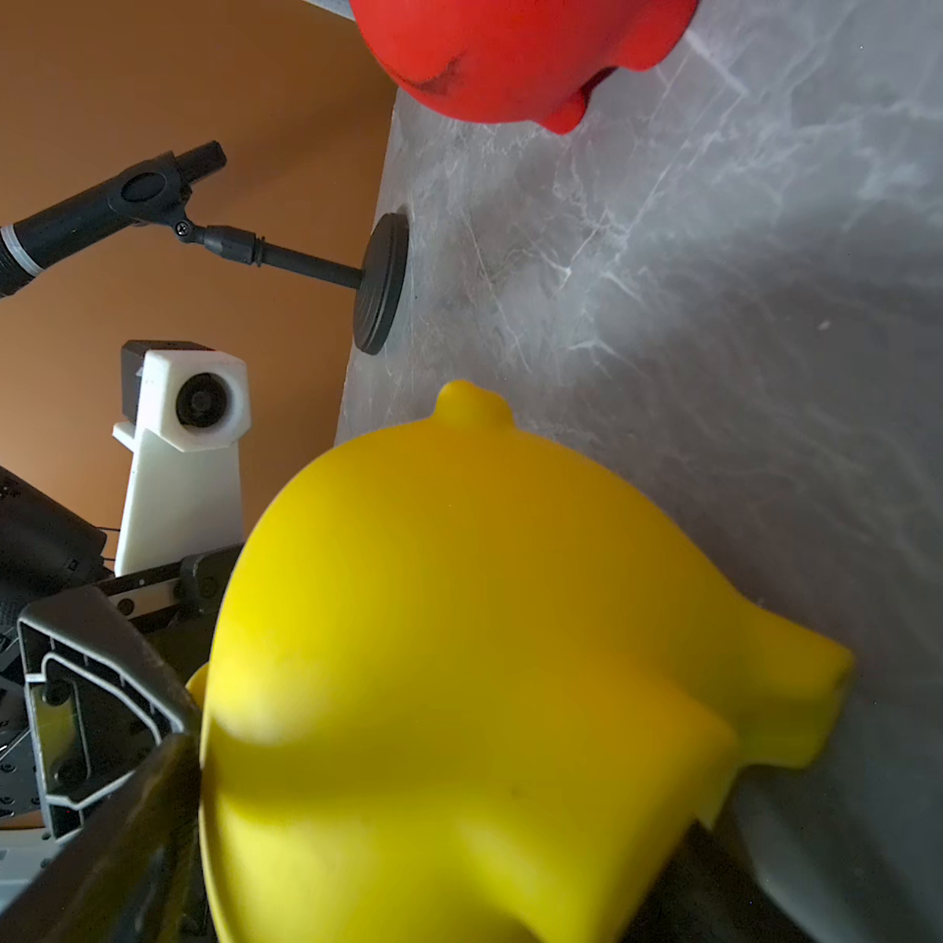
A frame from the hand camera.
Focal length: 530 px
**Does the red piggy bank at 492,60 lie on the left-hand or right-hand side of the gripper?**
Right

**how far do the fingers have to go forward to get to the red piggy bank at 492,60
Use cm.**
12.6 cm

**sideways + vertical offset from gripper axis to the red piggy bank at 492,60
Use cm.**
Right: 2.7 cm; up: 11.7 cm

